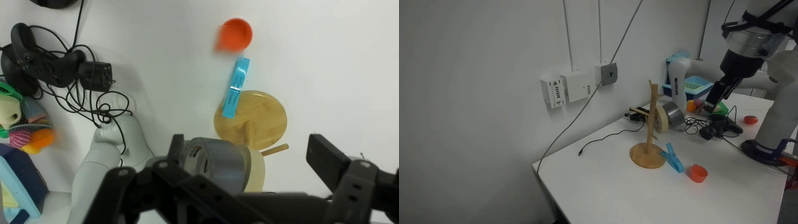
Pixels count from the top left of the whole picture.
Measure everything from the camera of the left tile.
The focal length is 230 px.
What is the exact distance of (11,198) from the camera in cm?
71.1

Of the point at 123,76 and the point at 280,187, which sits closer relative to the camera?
the point at 123,76

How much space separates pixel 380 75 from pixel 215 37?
1.061 ft

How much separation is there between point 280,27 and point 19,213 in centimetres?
92.7

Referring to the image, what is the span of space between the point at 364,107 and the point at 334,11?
0.216m

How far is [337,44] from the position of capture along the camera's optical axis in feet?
1.375

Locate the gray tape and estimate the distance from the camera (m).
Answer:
(226, 165), 0.301 m

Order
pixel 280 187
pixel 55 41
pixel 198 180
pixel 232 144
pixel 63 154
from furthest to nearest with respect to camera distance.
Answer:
1. pixel 63 154
2. pixel 280 187
3. pixel 55 41
4. pixel 232 144
5. pixel 198 180

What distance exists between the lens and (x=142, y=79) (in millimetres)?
526

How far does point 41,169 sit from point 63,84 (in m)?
0.431

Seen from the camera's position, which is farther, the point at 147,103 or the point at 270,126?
the point at 147,103

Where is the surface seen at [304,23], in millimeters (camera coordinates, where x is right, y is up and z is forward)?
(186, 160, 409)

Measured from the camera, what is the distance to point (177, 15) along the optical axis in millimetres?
436

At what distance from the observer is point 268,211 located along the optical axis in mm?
86

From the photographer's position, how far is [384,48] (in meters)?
0.411

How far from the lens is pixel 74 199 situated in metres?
0.413

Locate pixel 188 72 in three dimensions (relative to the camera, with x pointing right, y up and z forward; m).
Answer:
(-0.025, 0.087, 0.499)

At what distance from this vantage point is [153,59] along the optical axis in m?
0.495
